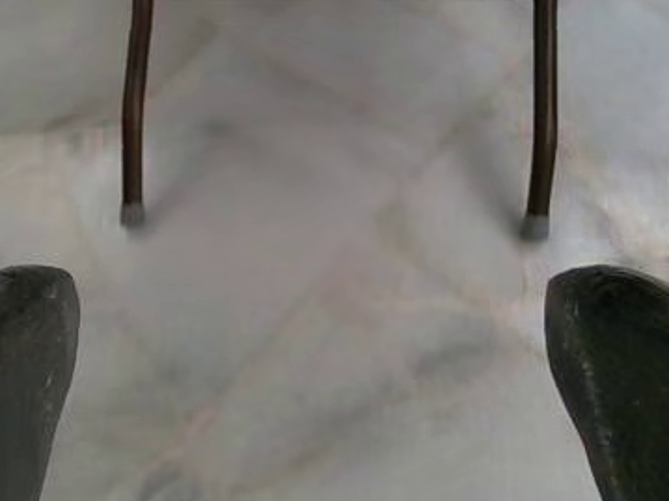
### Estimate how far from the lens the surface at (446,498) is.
678 millimeters.

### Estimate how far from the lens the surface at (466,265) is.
763 millimeters.

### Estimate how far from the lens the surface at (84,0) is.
890 millimeters.

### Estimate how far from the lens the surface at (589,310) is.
94 millimeters.

